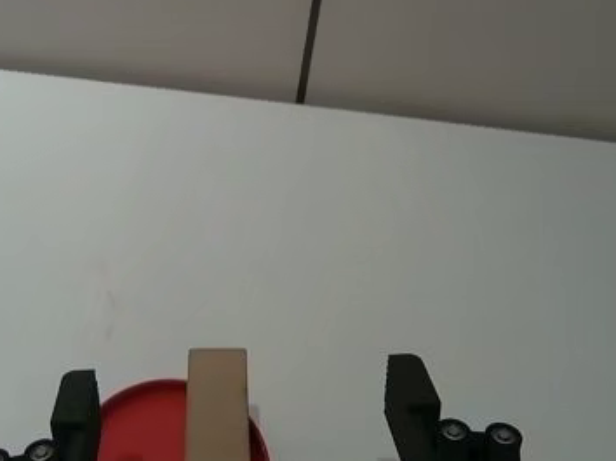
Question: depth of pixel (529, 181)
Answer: 35.6 centimeters.

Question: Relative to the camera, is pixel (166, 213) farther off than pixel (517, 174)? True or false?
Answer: False.

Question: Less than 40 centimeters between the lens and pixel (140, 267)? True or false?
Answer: True.

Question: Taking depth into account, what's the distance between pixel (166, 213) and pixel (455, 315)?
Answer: 13.2 centimeters.

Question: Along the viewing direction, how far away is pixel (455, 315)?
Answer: 29.8 centimeters.

